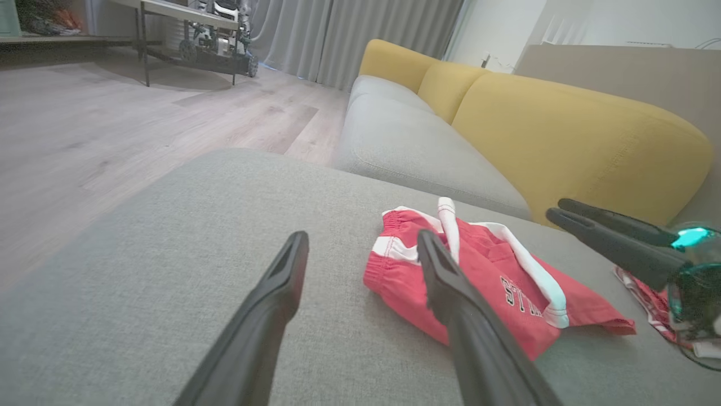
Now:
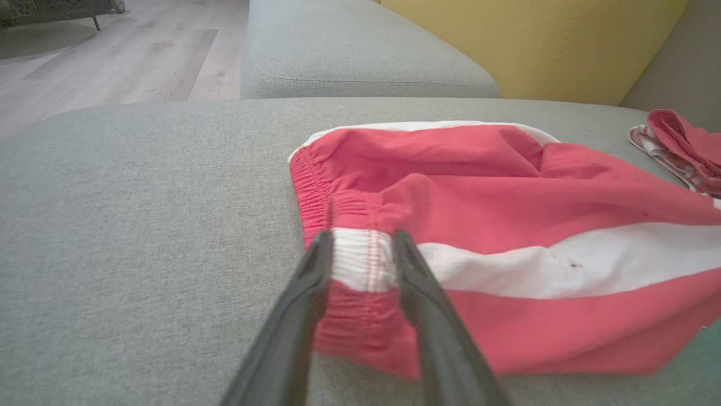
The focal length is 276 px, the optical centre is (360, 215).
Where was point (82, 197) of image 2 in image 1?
[270, 199]
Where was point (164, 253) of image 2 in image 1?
[312, 238]
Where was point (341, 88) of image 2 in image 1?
[408, 181]
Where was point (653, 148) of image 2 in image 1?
[629, 282]
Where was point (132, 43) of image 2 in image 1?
[255, 101]
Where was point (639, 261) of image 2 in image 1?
[562, 318]
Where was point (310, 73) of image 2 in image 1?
[390, 165]
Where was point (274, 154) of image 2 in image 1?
[368, 210]
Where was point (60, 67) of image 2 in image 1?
[200, 103]
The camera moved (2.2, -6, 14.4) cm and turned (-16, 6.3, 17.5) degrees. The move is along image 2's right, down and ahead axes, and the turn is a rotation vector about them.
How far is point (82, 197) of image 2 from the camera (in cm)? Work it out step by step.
In image 1: (270, 199)
Lens distortion: too large to triangulate
Depth ≈ 17.9 cm
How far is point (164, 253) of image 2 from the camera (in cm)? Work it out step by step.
In image 1: (312, 238)
Lens distortion: small
Without the rotation = (312, 238) rotated by (16, -6.3, -17.5) degrees = (277, 180)
Parallax in x = 277 − 164 = 113 px
Pixels from centre = 277 − 360 = -83 px
Depth = (focal length × move right − pixels from centre × move ahead) ÷ parallax = (276 × 2.2 − (-83) × 14.4) ÷ 113 = (607.2 − (-1195.2)) ÷ 113 = 1802.4 ÷ 113 = 16.0 cm
